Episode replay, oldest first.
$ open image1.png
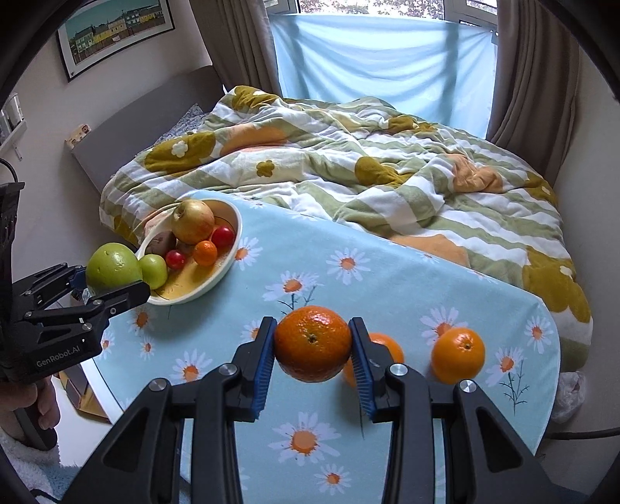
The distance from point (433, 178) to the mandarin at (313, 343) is 0.660 m.
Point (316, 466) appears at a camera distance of 0.172 m.
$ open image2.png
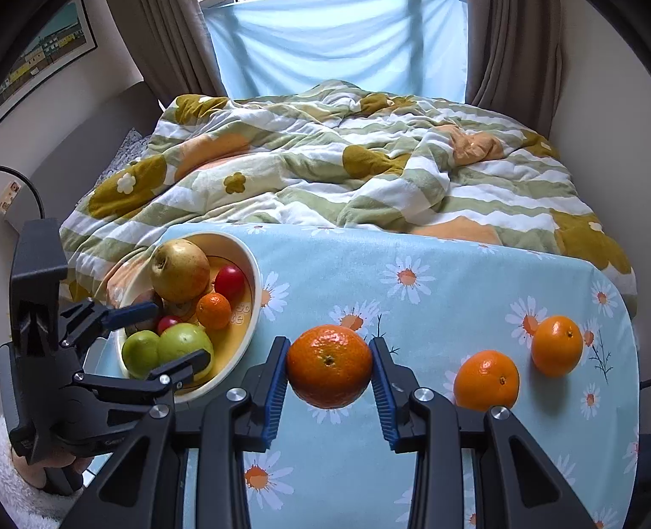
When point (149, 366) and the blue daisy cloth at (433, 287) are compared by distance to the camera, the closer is point (149, 366).
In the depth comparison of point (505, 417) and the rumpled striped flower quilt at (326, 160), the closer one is point (505, 417).
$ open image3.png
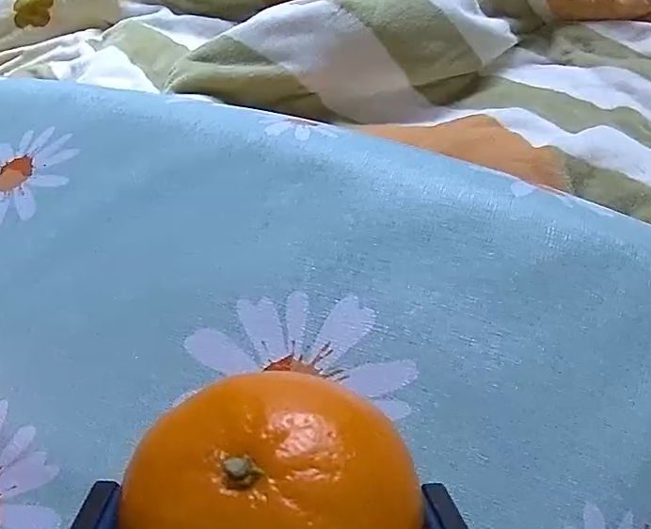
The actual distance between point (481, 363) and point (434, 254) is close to 0.036 m.
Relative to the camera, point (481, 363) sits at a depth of 0.144 m.
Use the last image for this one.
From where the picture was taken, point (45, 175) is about 0.203 m away.
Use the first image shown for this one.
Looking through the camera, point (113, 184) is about 0.760 m away.
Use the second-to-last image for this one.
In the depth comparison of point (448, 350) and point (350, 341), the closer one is point (350, 341).
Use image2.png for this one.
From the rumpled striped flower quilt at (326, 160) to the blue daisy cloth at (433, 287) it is 0.502 m.
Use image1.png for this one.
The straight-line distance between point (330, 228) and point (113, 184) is 1.064 m.
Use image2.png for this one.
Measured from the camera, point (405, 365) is 0.209 m away.
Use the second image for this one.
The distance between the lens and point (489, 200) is 0.548 m.
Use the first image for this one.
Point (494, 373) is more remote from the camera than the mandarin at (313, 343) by 0.096 m.
